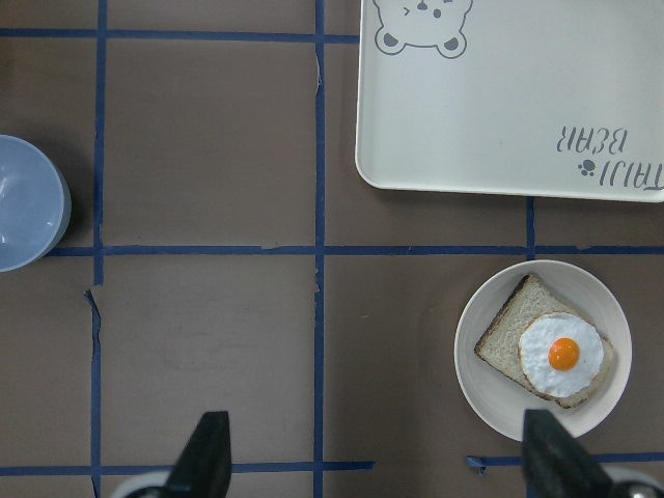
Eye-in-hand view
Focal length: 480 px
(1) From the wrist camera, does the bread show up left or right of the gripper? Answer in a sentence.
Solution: To center on the bread, the arm must translate right.
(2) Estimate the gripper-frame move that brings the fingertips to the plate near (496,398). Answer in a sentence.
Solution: Using the gripper's own axes, the move from the fingertips to the plate near (496,398) is 6.4 inches to the right, 5.8 inches down and 14.1 inches forward.
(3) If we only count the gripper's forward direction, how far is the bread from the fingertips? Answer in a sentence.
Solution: Along where the gripper points, the separation between its tips and the bread is 14.3 inches.
